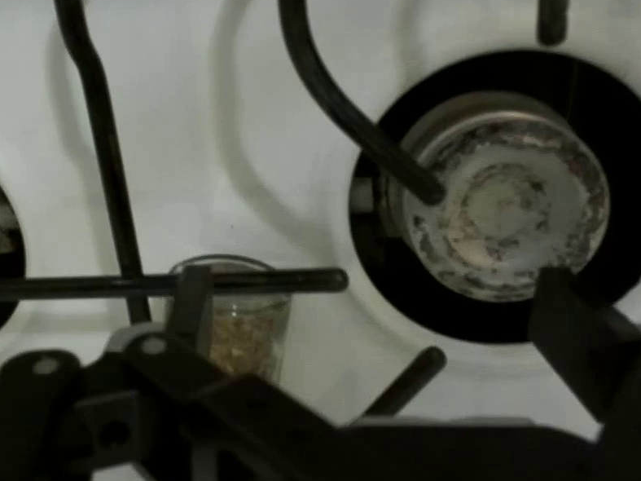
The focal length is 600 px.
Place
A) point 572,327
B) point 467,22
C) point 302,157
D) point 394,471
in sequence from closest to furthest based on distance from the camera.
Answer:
point 394,471
point 572,327
point 467,22
point 302,157

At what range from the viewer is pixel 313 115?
0.20m

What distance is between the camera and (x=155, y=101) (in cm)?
20.3

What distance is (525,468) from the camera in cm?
9.1

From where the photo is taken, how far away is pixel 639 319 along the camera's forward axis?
0.22 m

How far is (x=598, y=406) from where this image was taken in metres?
0.14

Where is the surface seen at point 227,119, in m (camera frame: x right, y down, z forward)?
(-0.032, -0.042, 0.203)

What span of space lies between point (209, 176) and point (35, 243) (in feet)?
0.25

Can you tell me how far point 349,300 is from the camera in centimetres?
22.4

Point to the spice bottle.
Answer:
(249, 336)

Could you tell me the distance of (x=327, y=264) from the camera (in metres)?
0.22

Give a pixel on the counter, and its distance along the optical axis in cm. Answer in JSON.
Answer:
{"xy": [180, 133], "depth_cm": 20.6}

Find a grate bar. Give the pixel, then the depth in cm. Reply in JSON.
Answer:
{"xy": [286, 281], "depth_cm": 16.5}

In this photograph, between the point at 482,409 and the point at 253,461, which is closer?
the point at 253,461

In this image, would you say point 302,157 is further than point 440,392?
No

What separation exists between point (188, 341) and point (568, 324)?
9.0 cm

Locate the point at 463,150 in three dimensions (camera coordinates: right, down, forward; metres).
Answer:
(0.042, -0.027, 0.185)

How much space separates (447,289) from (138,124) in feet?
0.41

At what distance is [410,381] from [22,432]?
113mm

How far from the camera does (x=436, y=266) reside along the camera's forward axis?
0.649 ft
